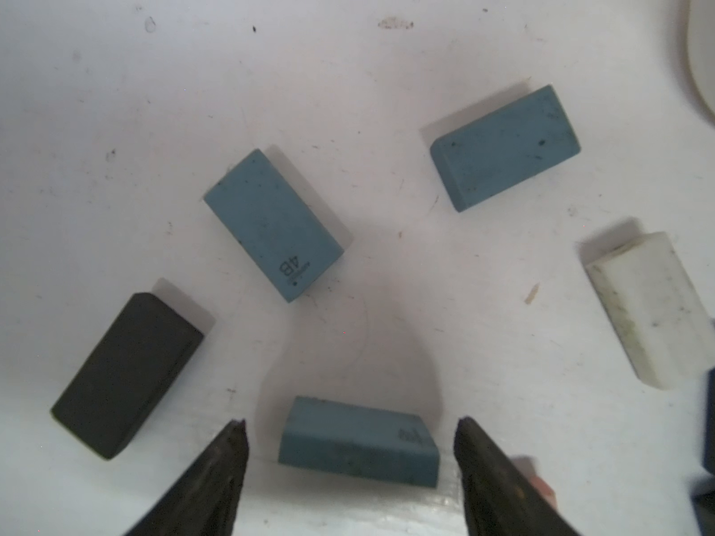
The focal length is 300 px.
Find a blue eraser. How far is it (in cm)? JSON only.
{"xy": [359, 445], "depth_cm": 8.5}
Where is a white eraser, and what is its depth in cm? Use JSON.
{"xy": [654, 308], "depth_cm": 9.9}
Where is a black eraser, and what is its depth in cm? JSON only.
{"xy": [127, 375], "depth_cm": 9.8}
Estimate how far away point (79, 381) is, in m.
0.097
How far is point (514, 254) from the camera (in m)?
0.108
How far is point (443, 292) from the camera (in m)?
0.107
